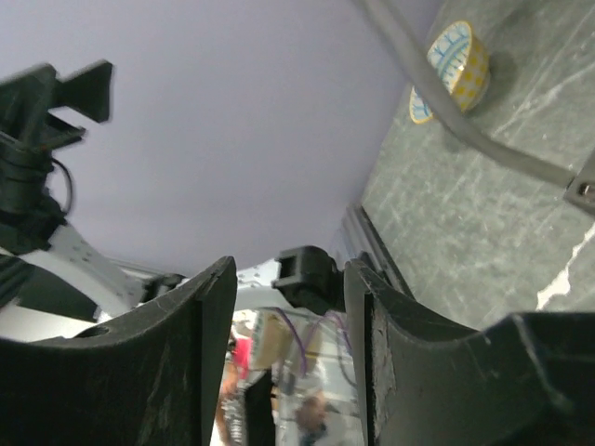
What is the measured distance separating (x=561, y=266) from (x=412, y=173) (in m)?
0.313

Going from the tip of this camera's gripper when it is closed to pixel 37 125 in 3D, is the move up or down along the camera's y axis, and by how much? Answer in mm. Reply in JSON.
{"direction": "up", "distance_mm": 111}

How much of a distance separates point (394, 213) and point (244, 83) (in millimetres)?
380

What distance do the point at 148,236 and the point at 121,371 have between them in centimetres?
83.4

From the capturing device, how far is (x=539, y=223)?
0.991 ft

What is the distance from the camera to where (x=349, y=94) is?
2.378ft

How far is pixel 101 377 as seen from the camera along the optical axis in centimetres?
5.0

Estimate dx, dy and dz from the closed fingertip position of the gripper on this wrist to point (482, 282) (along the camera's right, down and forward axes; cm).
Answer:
(17.4, 4.3, 20.1)

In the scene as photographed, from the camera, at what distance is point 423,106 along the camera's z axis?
49.1 centimetres

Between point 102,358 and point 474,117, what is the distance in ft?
1.569

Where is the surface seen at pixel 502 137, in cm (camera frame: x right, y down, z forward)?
(20.7, -8.7, 37.9)

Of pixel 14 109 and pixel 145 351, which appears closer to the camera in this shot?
pixel 145 351

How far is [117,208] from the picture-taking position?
78.9cm

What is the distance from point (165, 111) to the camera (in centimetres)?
71.4

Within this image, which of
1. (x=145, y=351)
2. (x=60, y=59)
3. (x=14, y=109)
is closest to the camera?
(x=145, y=351)

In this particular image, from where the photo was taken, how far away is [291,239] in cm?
84.6

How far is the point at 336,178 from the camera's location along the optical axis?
79.5 centimetres

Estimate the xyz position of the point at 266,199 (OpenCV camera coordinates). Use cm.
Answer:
(-8.3, -4.6, 80.2)

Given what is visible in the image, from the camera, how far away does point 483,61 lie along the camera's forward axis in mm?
400

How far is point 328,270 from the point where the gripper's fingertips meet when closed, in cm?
38.9

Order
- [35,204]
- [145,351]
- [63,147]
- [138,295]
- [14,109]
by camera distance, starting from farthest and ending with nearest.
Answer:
[138,295], [35,204], [63,147], [14,109], [145,351]

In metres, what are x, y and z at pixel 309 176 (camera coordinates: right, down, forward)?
(0.010, -0.095, 0.788)

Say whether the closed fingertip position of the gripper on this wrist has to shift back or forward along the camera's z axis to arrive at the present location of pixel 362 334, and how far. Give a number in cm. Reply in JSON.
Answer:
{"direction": "back", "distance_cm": 4.8}

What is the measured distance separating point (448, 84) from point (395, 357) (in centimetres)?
50.1

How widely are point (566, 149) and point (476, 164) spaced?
0.116 metres

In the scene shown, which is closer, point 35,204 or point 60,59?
point 35,204

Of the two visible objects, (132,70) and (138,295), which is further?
(132,70)
